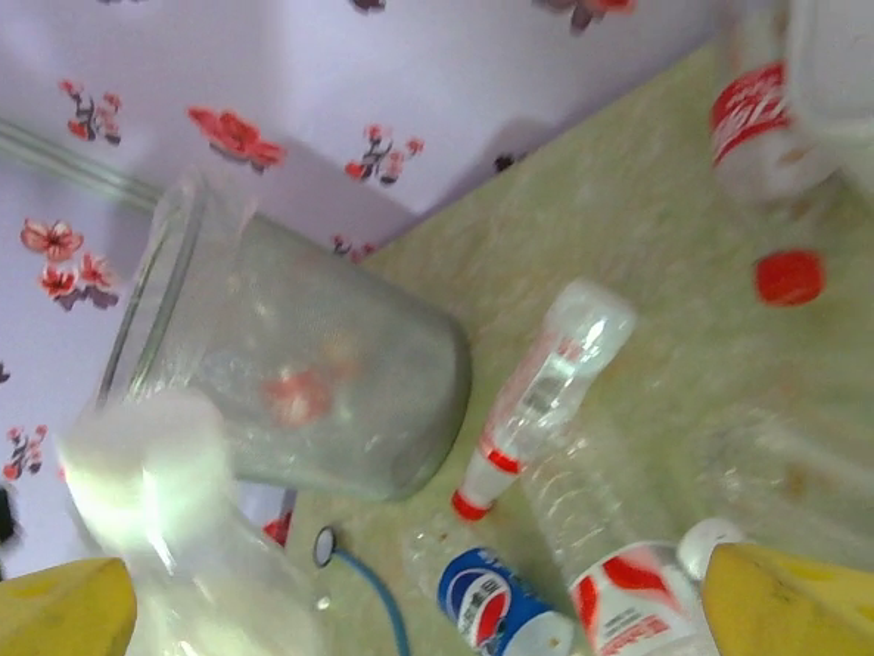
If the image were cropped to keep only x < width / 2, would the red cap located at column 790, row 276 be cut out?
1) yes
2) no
1
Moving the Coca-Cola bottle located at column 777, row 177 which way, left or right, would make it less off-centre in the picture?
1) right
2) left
2
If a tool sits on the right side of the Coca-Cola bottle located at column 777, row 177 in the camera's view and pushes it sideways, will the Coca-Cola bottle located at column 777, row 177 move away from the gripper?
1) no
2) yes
1
